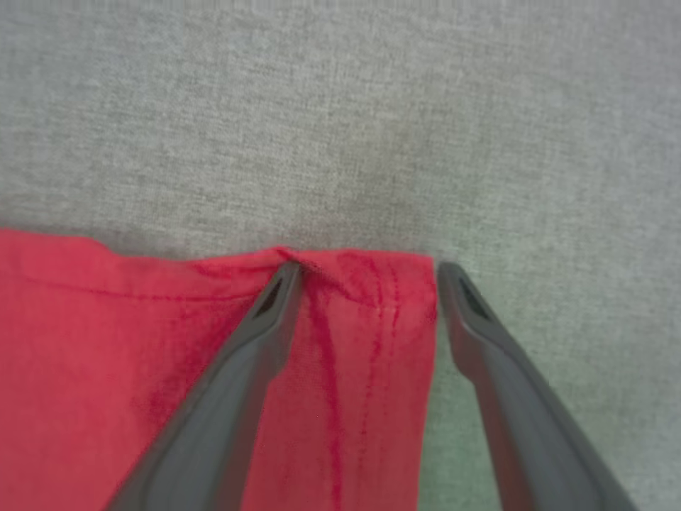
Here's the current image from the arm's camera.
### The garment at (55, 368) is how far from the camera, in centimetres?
9 centimetres.

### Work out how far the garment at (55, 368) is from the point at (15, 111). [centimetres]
7 centimetres.

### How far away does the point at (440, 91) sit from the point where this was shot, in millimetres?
100 millimetres.

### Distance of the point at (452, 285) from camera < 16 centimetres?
Yes.

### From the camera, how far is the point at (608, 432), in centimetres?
11 centimetres.

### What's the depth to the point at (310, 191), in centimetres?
10 centimetres.

